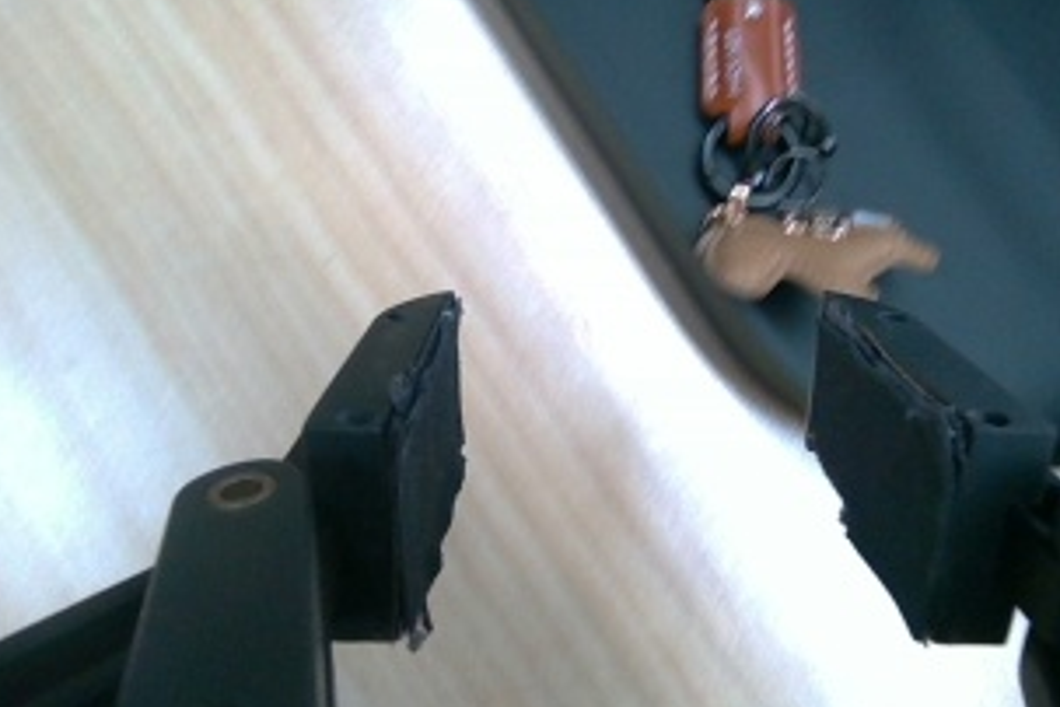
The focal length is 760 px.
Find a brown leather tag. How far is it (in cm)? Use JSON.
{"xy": [750, 47], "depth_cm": 20.6}
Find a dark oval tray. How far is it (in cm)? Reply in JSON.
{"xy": [1054, 85], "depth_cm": 21.2}
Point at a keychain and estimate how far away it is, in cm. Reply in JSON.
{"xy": [771, 239], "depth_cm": 18.9}
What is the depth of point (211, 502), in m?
0.066
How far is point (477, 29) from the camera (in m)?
0.213
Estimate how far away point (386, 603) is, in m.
0.074
